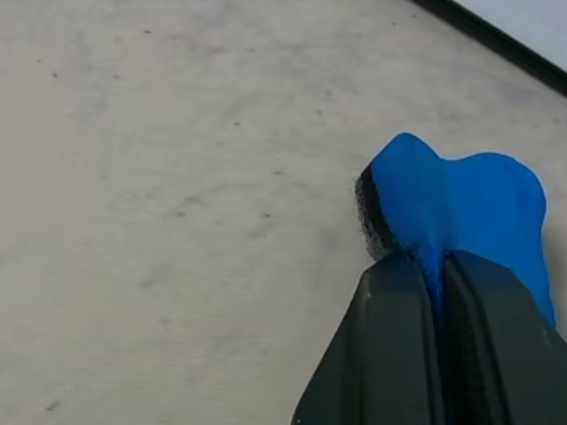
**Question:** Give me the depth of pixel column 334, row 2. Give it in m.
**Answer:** 0.170

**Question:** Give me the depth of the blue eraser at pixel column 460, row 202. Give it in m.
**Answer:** 0.109

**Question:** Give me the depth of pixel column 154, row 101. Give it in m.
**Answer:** 0.144

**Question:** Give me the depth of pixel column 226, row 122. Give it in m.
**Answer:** 0.141

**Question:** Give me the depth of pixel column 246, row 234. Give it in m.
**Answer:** 0.122

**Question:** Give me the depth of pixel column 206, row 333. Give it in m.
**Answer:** 0.109

